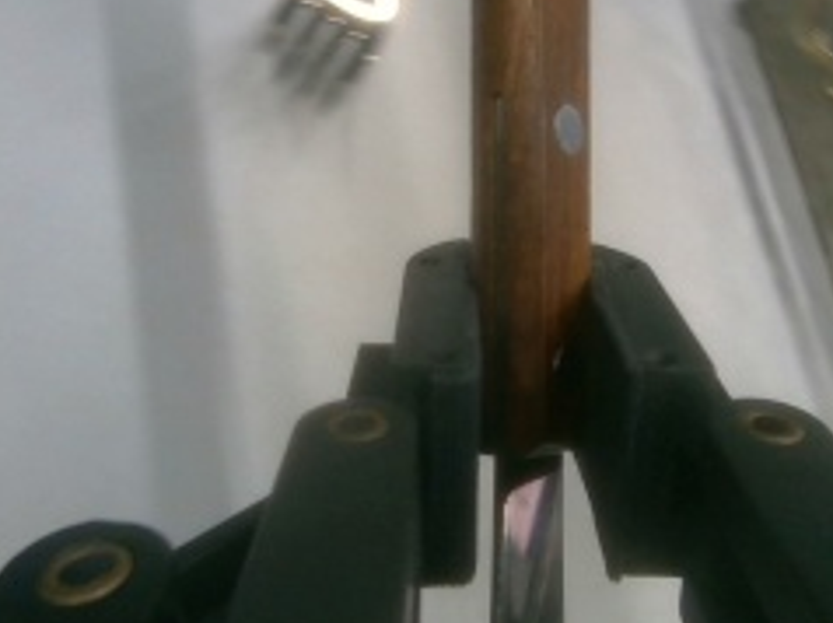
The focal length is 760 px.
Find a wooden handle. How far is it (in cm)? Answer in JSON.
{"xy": [530, 229], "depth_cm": 8.2}
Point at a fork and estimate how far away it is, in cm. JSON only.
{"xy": [337, 8], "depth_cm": 18.6}
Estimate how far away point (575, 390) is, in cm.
8.2
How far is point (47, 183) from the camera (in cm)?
14.2
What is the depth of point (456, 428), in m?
0.072
